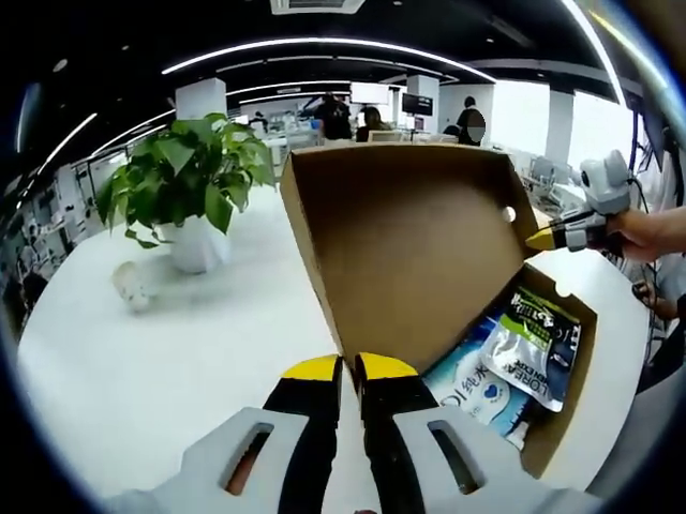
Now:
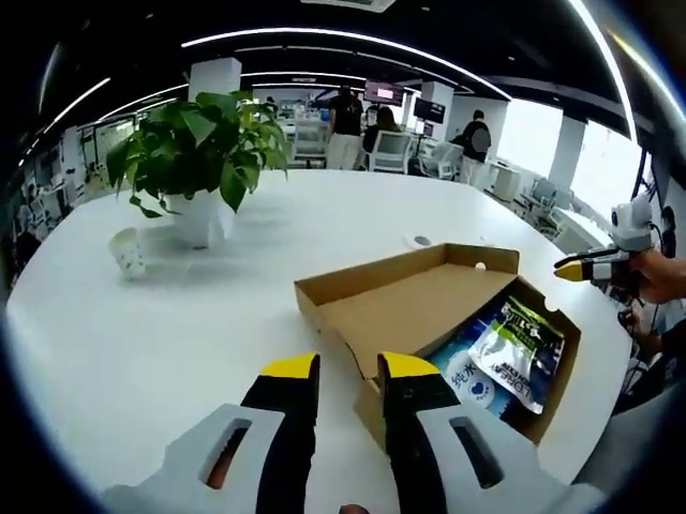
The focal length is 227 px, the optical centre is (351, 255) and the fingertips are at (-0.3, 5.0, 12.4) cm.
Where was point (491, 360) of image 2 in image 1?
[503, 359]
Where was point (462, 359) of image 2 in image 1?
[472, 362]
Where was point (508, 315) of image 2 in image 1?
[519, 307]
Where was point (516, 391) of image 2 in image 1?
[533, 390]
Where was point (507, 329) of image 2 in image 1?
[518, 323]
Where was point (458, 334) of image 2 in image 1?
[466, 336]
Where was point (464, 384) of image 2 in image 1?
[476, 389]
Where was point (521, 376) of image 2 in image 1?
[537, 373]
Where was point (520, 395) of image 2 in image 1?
[537, 394]
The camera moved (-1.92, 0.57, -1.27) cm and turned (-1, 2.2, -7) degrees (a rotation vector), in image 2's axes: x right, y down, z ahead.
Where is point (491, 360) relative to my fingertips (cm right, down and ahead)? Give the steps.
In image 1: (503, 359)
Lens distortion: noticeable, but triangulation still works here
With the camera's turn undone = (503, 359) rotated by (1, -2.2, 7) degrees = (477, 369)
Parallax in x = 477 - 491 = -14 px
Pixels from centre = 477 - 351 = 126 px
Depth = (focal length × move right - pixels from centre × move ahead) / parallax = (227 × (-1.92) - 126 × (-1.27)) / (-14) = (-435.84 - (-160.02)) / (-14) = -275.82 / (-14) = 19.7 cm
Right of the camera ≈ 15.6 cm
Down from the camera ≈ 11.7 cm
Offset = (right, down, depth) - fingertips = (15.6, 11.7, 19.7) - (-0.3, 5.0, 12.4) = (15.9, 6.7, 7.3) cm
Is that point where the fingertips would close? no
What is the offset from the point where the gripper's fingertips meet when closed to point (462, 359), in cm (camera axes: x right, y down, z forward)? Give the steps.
In image 1: (472, 362)
Lens distortion: noticeable, but triangulation still works here
With the camera's turn undone = (472, 362) rotated by (1, -2.2, 7) degrees = (447, 368)
Parallax in x = 447 - 462 = -15 px
Pixels from centre = 447 - 351 = 96 px
Depth = (focal length × move right - pixels from centre × move ahead) / parallax = (227 × (-1.92) - 96 × (-1.27)) / (-15) = (-435.84 - (-121.92)) / (-15) = -313.92 / (-15) = 20.9 cm
Right of the camera ≈ 12.2 cm
Down from the camera ≈ 11.5 cm
Offset = (right, down, depth) - fingertips = (12.2, 11.5, 20.9) - (-0.3, 5.0, 12.4) = (12.5, 6.5, 8.5) cm
Is that point where the fingertips would close? no
